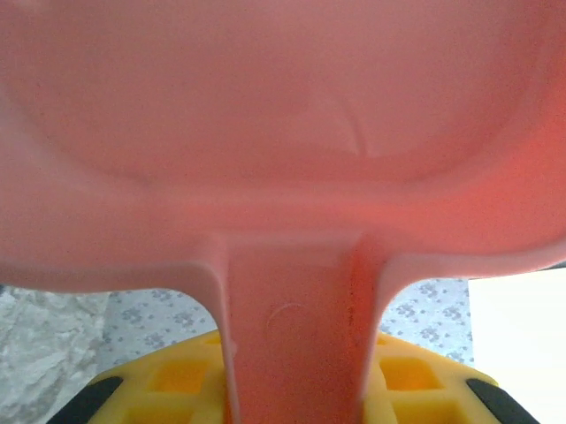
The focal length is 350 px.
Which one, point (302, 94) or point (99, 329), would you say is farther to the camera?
point (99, 329)

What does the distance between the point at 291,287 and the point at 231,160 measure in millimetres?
34

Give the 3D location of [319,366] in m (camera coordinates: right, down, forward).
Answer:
(0.006, 0.028, 0.064)

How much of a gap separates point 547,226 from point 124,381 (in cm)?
8.4

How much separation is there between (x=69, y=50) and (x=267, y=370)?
0.076 meters

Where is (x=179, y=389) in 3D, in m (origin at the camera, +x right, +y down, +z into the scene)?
(-0.022, 0.037, 0.072)

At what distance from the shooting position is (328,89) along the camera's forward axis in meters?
0.078

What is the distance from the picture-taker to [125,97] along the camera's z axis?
76 mm

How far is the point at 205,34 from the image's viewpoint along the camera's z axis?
7.3 centimetres

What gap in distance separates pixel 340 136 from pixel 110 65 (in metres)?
0.053

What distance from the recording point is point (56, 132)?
0.245 ft

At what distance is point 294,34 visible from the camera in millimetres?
75

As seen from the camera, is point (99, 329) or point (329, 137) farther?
point (99, 329)

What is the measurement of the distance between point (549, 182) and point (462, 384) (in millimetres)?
44

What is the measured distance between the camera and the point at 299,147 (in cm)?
8.1

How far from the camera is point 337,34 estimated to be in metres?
0.075

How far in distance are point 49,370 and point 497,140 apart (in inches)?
28.80

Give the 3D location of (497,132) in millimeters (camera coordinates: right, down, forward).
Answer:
(50, -19, 81)

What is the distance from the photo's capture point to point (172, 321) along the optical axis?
86.5 centimetres

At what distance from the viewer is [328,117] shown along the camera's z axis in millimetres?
80

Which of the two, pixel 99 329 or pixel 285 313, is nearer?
pixel 285 313
